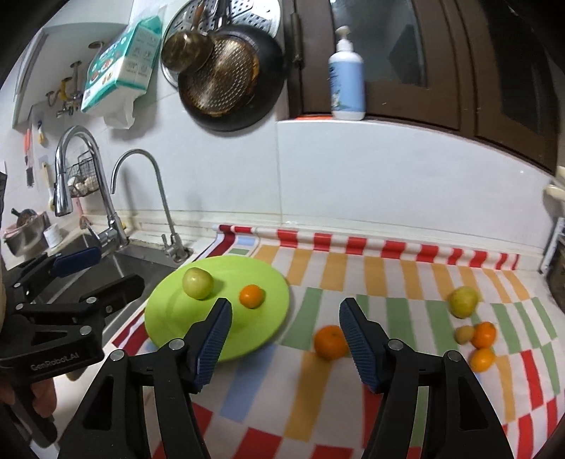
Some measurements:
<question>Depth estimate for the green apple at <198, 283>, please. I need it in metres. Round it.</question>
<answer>0.30 metres</answer>
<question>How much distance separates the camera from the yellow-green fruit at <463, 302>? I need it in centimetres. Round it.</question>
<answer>23 centimetres</answer>
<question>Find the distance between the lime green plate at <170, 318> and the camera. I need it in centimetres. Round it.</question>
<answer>27 centimetres</answer>
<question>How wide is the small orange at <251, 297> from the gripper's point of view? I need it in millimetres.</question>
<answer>34 millimetres</answer>
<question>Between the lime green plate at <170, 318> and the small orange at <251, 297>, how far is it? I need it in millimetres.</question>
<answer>129 millimetres</answer>
